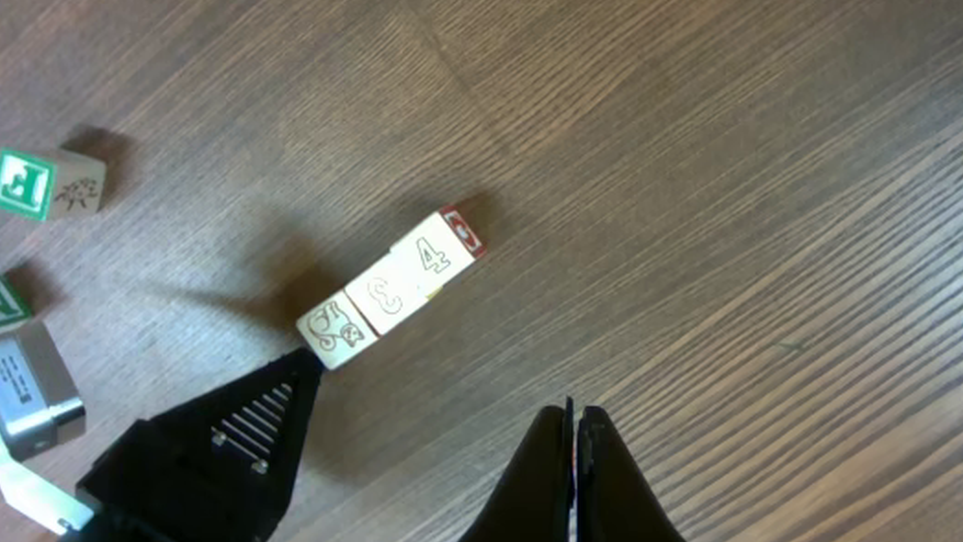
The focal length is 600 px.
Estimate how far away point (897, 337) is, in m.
0.301
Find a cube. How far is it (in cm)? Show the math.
Pixel: (50, 182)
Endpoints: (47, 219), (49, 151)
Size in the image = √((49 − 47)² + (219 − 151)²) = 68 px
Physical size ≈ 3.3 cm
Depth = focal length × physical size / size in the image = 600 × 3.3 / 68 = 29.1 cm
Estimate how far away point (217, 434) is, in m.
0.246
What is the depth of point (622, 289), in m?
0.306
